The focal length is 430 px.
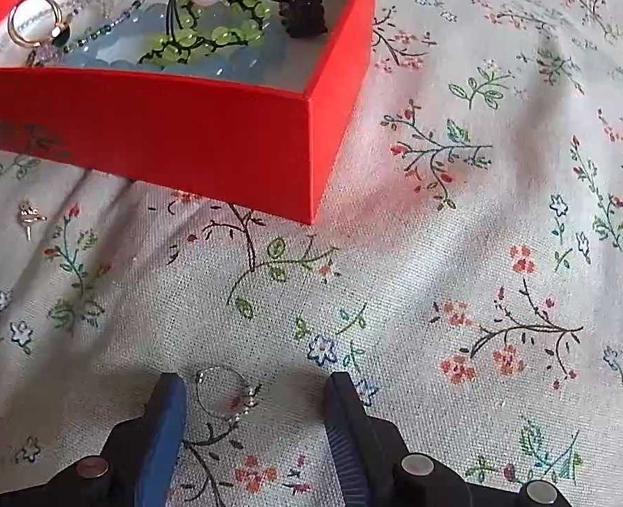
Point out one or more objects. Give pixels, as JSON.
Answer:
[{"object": "silver ring", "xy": [224, 390]}]

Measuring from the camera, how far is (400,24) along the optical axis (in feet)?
0.644

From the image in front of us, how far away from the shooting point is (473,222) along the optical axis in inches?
5.58

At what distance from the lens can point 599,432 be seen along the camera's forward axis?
4.48 inches

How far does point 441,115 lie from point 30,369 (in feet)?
0.613

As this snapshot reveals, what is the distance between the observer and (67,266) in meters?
0.138

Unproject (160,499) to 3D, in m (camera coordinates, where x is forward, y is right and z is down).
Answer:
(0.075, -0.030, 0.052)

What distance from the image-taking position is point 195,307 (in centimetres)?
12.5

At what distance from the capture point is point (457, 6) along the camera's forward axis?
8.30 inches

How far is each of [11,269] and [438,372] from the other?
0.519 ft

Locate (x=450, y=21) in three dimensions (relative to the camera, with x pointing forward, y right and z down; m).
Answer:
(0.202, 0.080, -0.127)

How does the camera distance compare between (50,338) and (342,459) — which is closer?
(342,459)

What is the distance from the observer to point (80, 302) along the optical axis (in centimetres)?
13.0

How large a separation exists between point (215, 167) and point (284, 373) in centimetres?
6.6

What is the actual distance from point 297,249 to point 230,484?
0.073 meters

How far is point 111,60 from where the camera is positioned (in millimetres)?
128

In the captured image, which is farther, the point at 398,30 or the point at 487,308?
the point at 398,30

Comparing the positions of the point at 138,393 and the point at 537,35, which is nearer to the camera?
the point at 138,393
